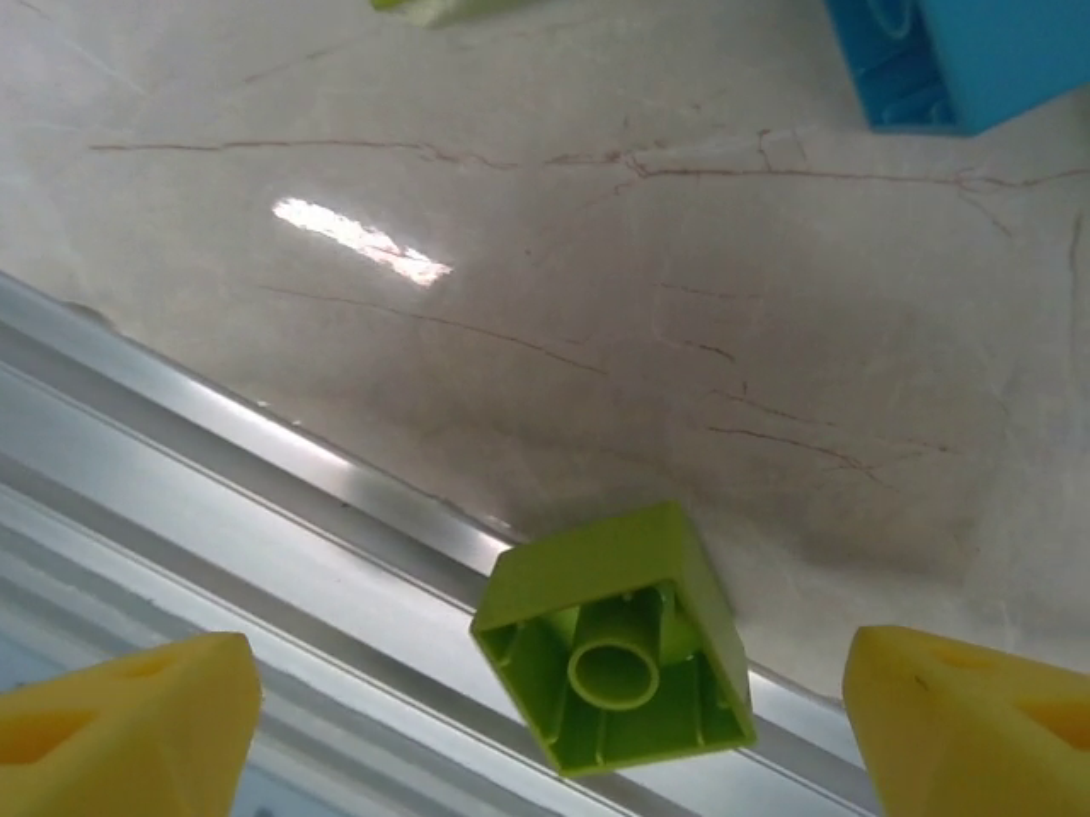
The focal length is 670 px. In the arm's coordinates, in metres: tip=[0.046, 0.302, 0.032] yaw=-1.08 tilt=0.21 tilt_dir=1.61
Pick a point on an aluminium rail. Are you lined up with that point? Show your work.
Aluminium rail: pixel (205, 443)
Spot straight below the gripper: (554, 636)
Error right in the picture ≈ -0.069 m
Error up in the picture ≈ 0.018 m
Picture right, in the arm's axes = (cos(yaw), sin(yaw)) = (cos(-1.08), sin(-1.08)) = (0.471, -0.882)
Picture up, in the arm's axes = (-sin(yaw), cos(yaw)) = (0.882, 0.471)
Move = error right × picture right + error up × picture up = -0.069 × (0.471, -0.882) + 0.018 × (0.882, 0.471) = (-0.017, 0.069) m
Goal = tip + move = (0.046, 0.302) + (-0.017, 0.069) = (0.029, 0.371) m
Distance to move = √((-0.017)² + 0.069²) = 0.071 m
Lined up (within 0.02 m)? 0.071 ≥ 0.02, so no
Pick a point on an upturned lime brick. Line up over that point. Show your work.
Upturned lime brick: pixel (613, 639)
Spot straight below the gripper: (554, 636)
Error right in the picture ≈ 0.008 m
Error up in the picture ≈ 0.000 m
Picture right, in the arm's axes = (cos(yaw), sin(yaw)) = (cos(-1.08), sin(-1.08)) = (0.471, -0.882)
Picture up, in the arm's axes = (-sin(yaw), cos(yaw)) = (0.882, 0.471)
Move = error right × picture right + error up × picture up = 0.008 × (0.471, -0.882) + 0.000 × (0.882, 0.471) = (0.004, -0.007) m
Goal = tip + move = (0.046, 0.302) + (0.004, -0.007) = (0.050, 0.295) m
Distance to move = √(0.004² + (-0.007)²) = 0.008 m
Lined up already (within 0.02 m)? 0.008 < 0.02, so yes
